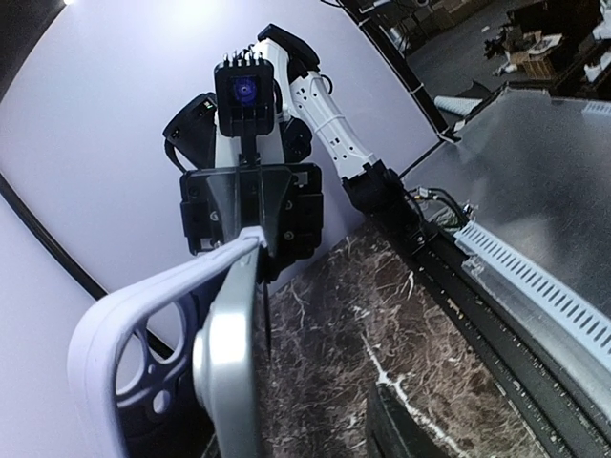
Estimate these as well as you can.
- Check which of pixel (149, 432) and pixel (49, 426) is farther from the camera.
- pixel (49, 426)
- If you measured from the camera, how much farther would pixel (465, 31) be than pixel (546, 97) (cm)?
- about 395.4 centimetres
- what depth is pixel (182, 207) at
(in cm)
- about 22.3 centimetres
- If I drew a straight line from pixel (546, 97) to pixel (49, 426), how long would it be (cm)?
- about 128.2 centimetres
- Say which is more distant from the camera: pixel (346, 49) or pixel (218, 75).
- pixel (346, 49)
